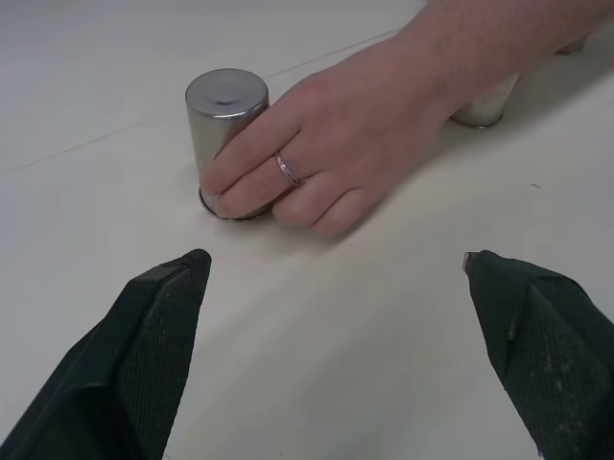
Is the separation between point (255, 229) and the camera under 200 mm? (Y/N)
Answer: N
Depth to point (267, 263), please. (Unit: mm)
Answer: 242 mm
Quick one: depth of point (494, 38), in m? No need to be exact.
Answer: 0.22 m
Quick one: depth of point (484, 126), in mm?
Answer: 320 mm
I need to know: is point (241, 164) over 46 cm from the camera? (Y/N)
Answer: N
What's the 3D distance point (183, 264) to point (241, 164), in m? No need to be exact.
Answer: 0.13 m
